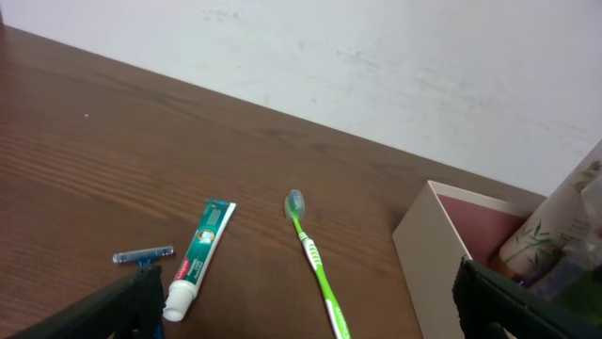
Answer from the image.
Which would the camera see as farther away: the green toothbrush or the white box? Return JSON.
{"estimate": "green toothbrush"}
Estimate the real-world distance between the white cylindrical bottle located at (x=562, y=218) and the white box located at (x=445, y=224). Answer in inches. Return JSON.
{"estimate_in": 5.6}
